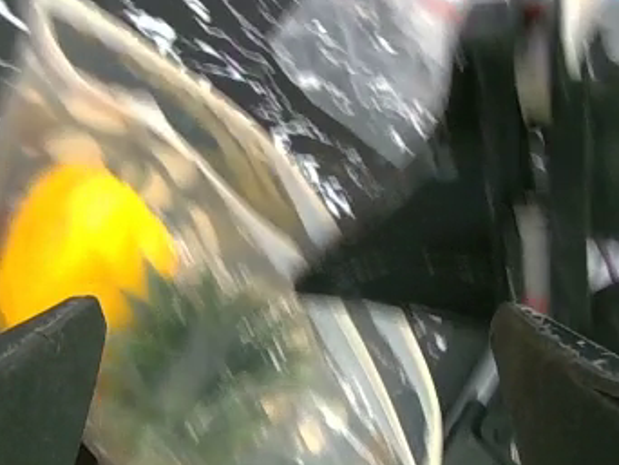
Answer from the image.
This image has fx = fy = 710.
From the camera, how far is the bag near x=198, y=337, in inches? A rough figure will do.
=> ~11 in.
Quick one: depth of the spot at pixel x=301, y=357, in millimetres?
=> ~274 mm.
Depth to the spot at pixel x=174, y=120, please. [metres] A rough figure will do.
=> ~0.27 m.
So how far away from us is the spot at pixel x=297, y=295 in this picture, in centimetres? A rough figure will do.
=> ~26 cm.
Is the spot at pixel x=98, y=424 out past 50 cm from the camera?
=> No.
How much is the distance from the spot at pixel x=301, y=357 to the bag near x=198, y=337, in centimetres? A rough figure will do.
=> ~4 cm.
